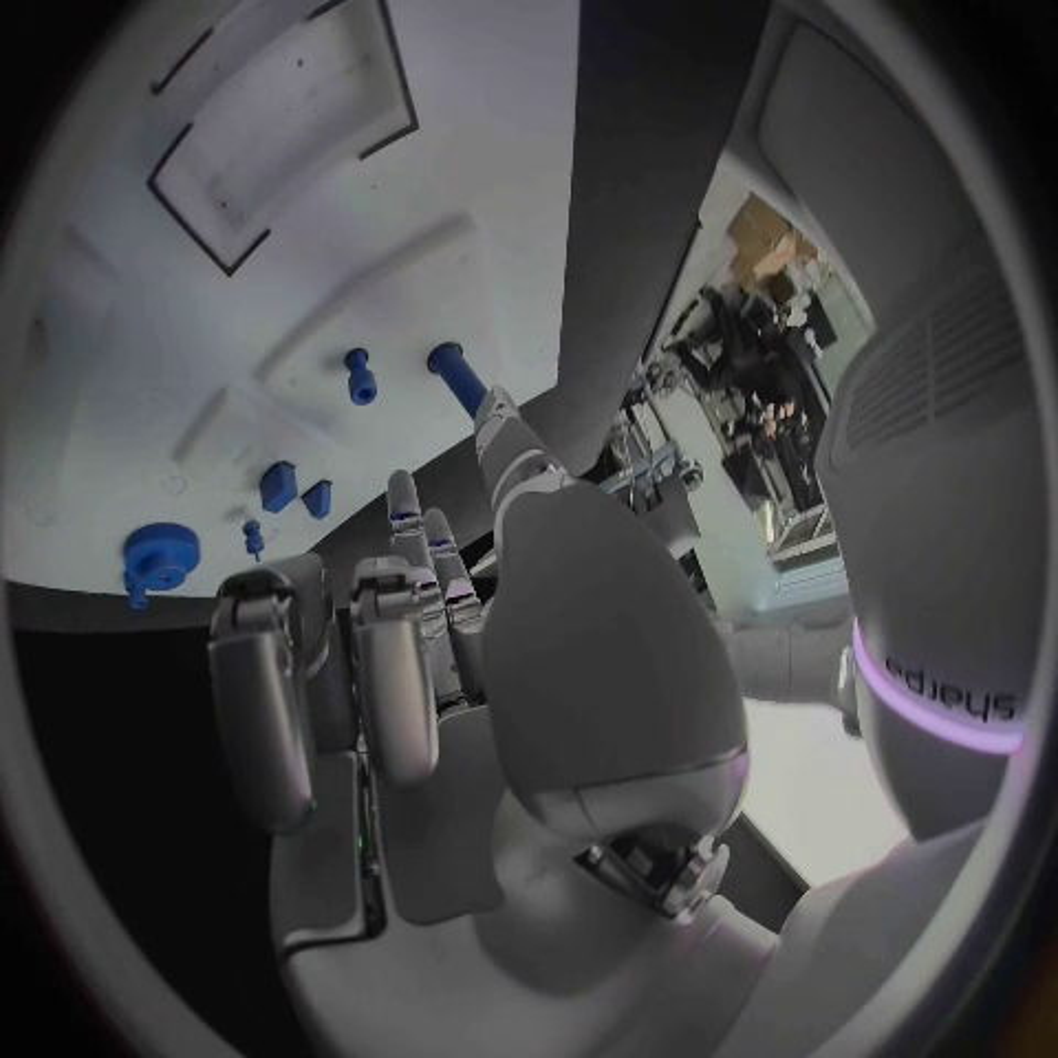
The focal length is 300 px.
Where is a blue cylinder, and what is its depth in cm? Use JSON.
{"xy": [446, 362], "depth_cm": 14.6}
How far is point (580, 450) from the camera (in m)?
0.486
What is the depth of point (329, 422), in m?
0.141
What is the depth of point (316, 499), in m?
0.173
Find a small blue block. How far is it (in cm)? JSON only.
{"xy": [276, 483], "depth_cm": 13.6}
